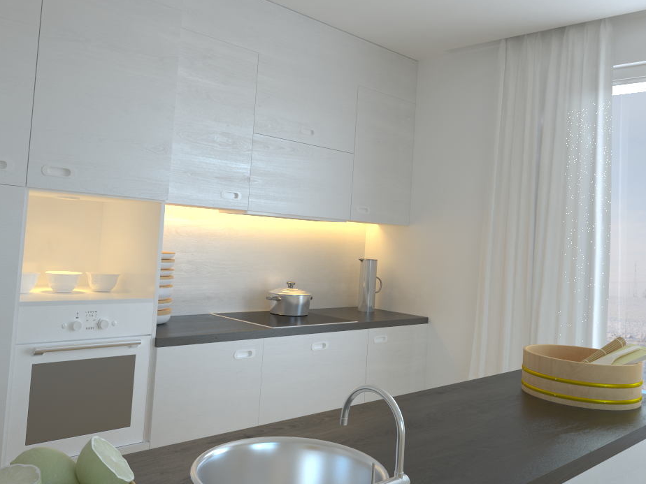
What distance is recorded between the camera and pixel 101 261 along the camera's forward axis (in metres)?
3.09

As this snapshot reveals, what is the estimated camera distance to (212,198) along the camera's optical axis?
312cm

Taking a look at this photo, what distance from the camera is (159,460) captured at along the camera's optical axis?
1300mm

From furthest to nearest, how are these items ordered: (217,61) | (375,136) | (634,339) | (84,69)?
1. (375,136)
2. (634,339)
3. (217,61)
4. (84,69)

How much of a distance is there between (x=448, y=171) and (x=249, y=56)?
5.11 feet

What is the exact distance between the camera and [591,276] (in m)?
3.30

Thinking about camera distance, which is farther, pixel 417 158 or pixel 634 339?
pixel 417 158

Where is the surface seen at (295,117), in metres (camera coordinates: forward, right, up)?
(3.48, -0.16, 0.71)

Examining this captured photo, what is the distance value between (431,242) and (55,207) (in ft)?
7.65

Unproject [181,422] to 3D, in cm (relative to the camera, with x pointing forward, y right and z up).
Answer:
(282, -63, -81)

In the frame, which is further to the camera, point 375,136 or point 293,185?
point 375,136

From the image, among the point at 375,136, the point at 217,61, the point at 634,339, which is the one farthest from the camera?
the point at 375,136

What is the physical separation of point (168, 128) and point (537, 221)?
2.10m

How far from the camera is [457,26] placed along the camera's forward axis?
139 inches

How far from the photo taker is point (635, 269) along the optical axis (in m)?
3.32

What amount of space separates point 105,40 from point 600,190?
2.58m

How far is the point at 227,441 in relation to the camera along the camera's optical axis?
1446 millimetres

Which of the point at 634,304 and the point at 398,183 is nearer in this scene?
the point at 634,304

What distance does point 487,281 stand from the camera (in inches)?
148

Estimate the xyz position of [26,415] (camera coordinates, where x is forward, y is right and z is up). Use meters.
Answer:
(2.36, -1.11, -0.65)

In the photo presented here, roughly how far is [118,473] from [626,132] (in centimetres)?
332

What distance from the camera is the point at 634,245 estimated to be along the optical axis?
131 inches

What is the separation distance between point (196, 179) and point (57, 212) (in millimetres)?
670
